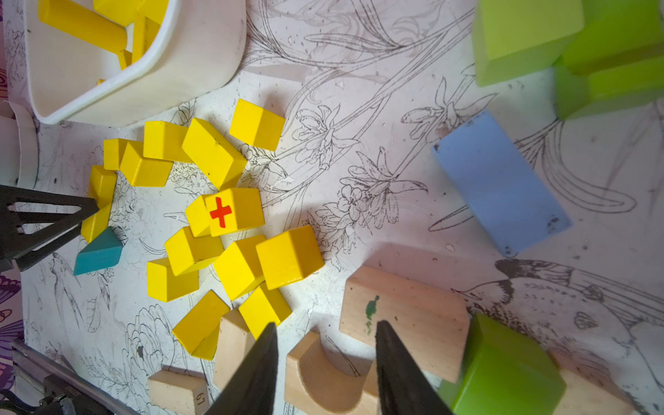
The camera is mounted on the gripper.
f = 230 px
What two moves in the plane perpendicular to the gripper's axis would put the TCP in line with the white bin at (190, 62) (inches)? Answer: Move 3.8 in left and 3.8 in up.
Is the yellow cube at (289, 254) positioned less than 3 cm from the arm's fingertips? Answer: No.
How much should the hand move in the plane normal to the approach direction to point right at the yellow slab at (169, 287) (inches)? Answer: Move 5.4 in left and 2.5 in down.
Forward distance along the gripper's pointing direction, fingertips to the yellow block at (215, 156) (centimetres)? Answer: Roughly 12.3 cm ahead of the tips.
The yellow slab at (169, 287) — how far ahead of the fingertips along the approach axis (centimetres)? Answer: About 8.8 cm along the axis.
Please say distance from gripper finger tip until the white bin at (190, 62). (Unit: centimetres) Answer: It measures 18.3 cm.
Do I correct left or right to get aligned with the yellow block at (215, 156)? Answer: The yellow block at (215, 156)? left.
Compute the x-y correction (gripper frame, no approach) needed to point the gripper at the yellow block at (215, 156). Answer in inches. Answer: You'd move 3.6 in left and 1.4 in up.
